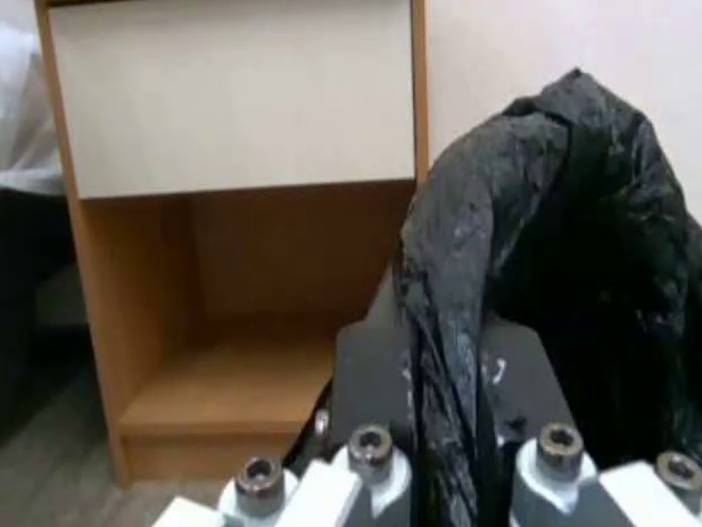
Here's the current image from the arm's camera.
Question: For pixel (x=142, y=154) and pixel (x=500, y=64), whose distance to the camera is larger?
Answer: pixel (x=500, y=64)

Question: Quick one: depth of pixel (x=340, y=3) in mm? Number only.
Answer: 541

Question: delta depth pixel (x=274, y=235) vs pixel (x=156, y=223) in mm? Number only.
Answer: 128

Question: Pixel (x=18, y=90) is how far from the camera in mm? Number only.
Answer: 620

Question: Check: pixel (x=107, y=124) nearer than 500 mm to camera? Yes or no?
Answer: no

